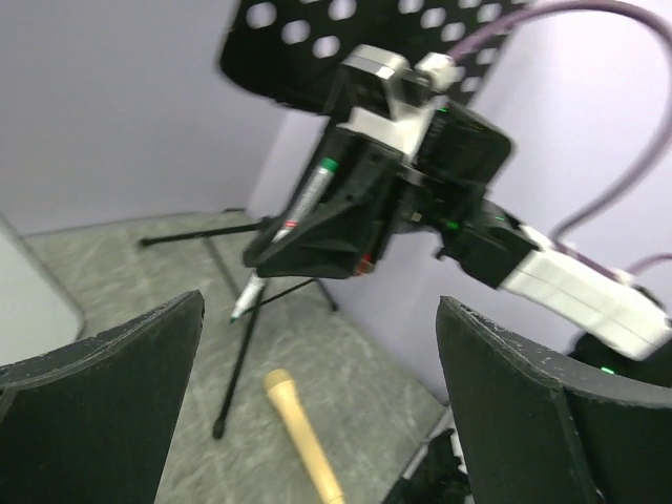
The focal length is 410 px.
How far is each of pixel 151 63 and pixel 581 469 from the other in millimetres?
800

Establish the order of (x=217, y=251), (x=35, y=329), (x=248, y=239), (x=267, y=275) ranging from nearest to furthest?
(x=267, y=275) < (x=35, y=329) < (x=217, y=251) < (x=248, y=239)

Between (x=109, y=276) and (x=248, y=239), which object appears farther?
(x=248, y=239)

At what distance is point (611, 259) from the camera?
0.71 metres

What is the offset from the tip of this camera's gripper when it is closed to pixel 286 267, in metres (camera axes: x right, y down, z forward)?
(-0.028, -0.009, 0.139)

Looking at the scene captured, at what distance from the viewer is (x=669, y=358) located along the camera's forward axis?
0.40 m

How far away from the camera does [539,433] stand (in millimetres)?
73

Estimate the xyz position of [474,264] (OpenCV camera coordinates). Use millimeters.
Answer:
(130, 9, 383)

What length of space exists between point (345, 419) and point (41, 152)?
67.6cm

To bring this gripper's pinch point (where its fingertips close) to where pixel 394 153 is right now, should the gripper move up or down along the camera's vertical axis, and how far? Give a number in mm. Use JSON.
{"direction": "up", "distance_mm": 86}

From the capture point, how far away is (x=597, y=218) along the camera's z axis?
70.3 centimetres

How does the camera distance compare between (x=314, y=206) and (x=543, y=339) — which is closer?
(x=314, y=206)

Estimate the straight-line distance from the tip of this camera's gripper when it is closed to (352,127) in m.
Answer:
0.21

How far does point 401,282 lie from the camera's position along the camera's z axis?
0.91 metres

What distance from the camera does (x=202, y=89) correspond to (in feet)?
2.60

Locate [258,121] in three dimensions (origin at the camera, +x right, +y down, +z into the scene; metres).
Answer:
(-0.177, -0.311, 0.956)

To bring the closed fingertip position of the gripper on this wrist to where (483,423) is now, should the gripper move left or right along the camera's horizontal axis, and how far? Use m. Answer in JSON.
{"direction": "right", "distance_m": 0.042}

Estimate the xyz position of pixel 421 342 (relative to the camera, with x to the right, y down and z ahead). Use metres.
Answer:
(0.194, 0.196, 0.915)

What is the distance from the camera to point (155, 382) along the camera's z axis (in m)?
0.11

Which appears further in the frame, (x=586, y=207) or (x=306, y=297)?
(x=306, y=297)

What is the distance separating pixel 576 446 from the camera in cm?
6.1

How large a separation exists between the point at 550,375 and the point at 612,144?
0.75 meters

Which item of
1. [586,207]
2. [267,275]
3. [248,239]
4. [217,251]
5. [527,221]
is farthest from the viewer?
[248,239]

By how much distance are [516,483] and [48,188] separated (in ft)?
2.74

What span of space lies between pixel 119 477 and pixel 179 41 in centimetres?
76.5

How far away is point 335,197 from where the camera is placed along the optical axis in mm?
289

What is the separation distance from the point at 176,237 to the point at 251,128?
1.088 ft
